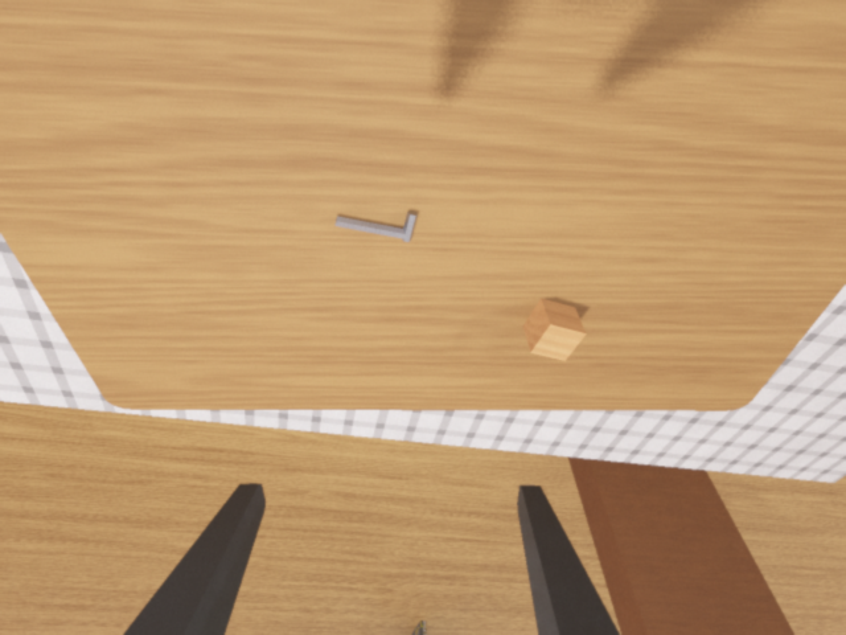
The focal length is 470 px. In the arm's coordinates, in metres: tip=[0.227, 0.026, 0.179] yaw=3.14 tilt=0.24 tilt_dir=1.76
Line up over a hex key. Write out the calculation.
Hex key: at (382, 229)
Going straight down, the gripper lands at: (397, 154)
Offset right in the picture ≈ -0.011 m
Offset up in the picture ≈ -0.046 m
Picture right, in the arm's axes = (cos(yaw), sin(yaw)) = (cos(3.14), sin(3.14)) = (-1.000, 0.002)
Picture up, in the arm's axes = (-sin(yaw), cos(yaw)) = (-0.002, -1.000)
Move = offset right × picture right + offset up × picture up = -0.011 × (-1.000, 0.002) + (-0.046) × (-0.002, -1.000) = (0.011, 0.046) m
New position = tip + move = (0.227, 0.026) + (0.011, 0.046) = (0.238, 0.072) m
Length of the move = √(0.011² + 0.046²) = 0.047 m
Lined up before the move (within 0.02 m)? 0.047 ≥ 0.02, so no
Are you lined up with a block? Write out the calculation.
Block: at (553, 330)
Going straight down, the gripper lands at: (397, 154)
Offset right in the picture ≈ 0.105 m
Offset up in the picture ≈ -0.117 m
Picture right, in the arm's axes = (cos(yaw), sin(yaw)) = (cos(3.14), sin(3.14)) = (-1.000, 0.002)
Picture up, in the arm's axes = (-sin(yaw), cos(yaw)) = (-0.002, -1.000)
Move = offset right × picture right + offset up × picture up = 0.105 × (-1.000, 0.002) + (-0.117) × (-0.002, -1.000) = (-0.105, 0.117) m
New position = tip + move = (0.227, 0.026) + (-0.105, 0.117) = (0.122, 0.143) m
Length of the move = √((-0.105)² + 0.117²) = 0.157 m
Lined up (within 0.02 m)? 0.157 ≥ 0.02, so no
